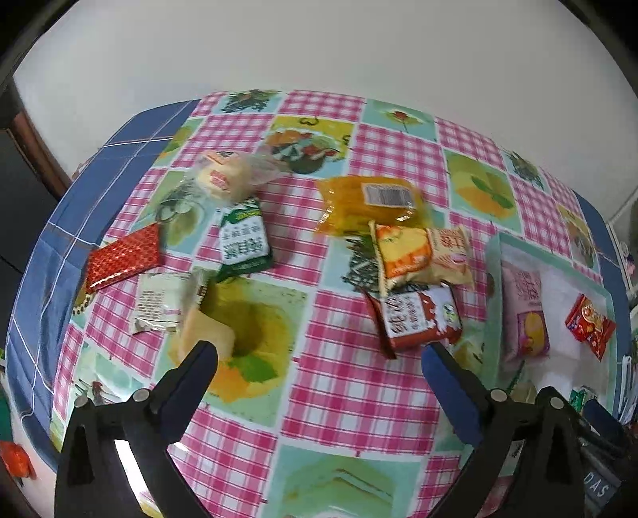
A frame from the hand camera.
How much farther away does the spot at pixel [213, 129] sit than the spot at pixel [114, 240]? 7.5 centimetres
